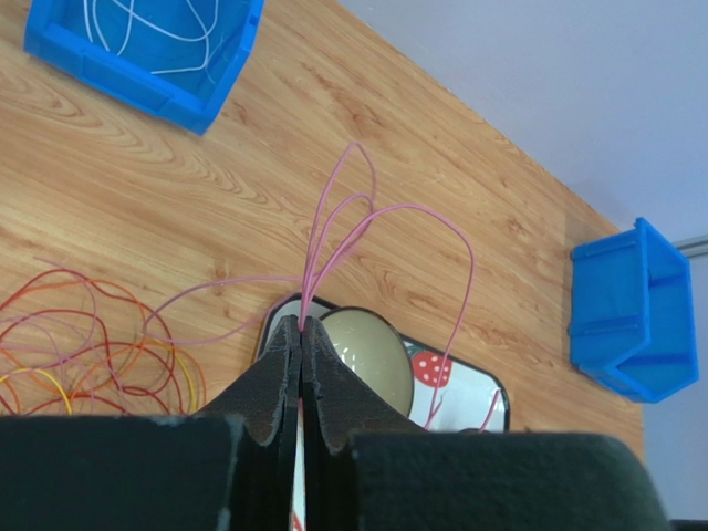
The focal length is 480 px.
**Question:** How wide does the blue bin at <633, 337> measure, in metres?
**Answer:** I'd put it at 0.194 metres.

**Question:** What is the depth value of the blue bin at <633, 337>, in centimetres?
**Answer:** Roughly 64.9 centimetres.

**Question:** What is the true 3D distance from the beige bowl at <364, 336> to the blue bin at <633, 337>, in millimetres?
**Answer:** I get 439 millimetres.

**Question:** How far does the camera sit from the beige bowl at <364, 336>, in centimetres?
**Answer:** 45.6 centimetres or so.

